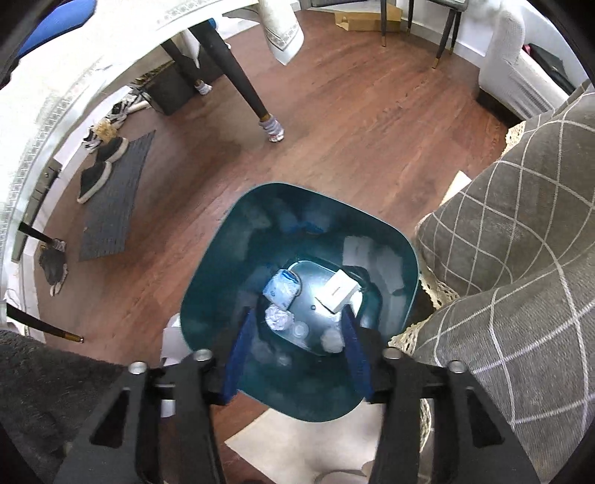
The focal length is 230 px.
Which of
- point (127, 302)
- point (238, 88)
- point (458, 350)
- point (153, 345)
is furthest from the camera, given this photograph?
point (127, 302)

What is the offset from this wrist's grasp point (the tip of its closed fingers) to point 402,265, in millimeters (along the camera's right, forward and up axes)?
(118, 109, 20)

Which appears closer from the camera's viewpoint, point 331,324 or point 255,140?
point 331,324

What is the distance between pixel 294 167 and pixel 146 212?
1.673ft

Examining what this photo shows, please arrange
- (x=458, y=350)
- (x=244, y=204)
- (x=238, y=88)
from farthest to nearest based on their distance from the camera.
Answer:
1. (x=238, y=88)
2. (x=244, y=204)
3. (x=458, y=350)

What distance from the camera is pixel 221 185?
24.19 inches

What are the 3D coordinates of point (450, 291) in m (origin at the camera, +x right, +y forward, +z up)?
(0.172, 0.212, -0.045)

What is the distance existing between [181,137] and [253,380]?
85.3 centimetres

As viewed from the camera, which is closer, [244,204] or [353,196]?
[244,204]

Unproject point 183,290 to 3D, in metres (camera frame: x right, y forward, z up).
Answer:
(-0.301, 0.546, -0.105)

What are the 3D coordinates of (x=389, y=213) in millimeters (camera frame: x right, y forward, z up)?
(227, 524, 91)

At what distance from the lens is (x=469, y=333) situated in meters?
0.084

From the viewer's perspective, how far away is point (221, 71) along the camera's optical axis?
78.8 cm

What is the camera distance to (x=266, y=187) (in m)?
0.259

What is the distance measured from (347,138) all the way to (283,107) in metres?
0.267

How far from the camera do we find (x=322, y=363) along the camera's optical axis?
42.4 centimetres

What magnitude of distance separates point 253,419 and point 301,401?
341 millimetres

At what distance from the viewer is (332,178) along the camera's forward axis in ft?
1.873

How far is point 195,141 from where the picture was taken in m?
0.693

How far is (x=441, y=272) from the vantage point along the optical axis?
0.707 ft

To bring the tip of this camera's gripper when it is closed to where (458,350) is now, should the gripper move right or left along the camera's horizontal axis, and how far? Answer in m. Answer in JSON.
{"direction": "right", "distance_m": 0.082}

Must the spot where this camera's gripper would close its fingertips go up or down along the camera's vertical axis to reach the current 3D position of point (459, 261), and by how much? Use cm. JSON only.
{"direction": "up", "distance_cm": 2.6}

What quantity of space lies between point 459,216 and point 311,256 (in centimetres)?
34.9

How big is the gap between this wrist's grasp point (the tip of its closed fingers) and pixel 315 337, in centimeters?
36.3

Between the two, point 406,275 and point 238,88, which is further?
point 238,88

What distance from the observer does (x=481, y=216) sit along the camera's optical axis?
0.143m

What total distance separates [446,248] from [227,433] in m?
0.614
